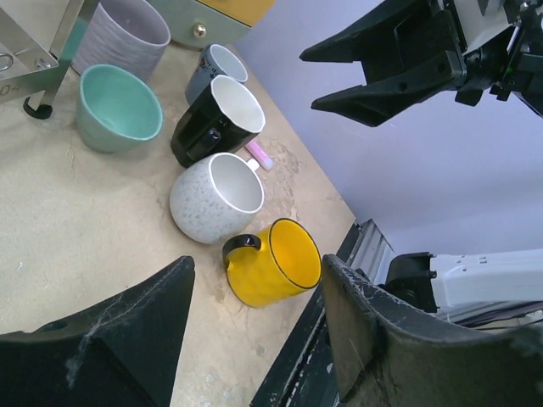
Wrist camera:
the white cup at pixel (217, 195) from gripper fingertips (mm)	197
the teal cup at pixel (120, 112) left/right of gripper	left
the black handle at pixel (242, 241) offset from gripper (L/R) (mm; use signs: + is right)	-26
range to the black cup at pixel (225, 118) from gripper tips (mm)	253
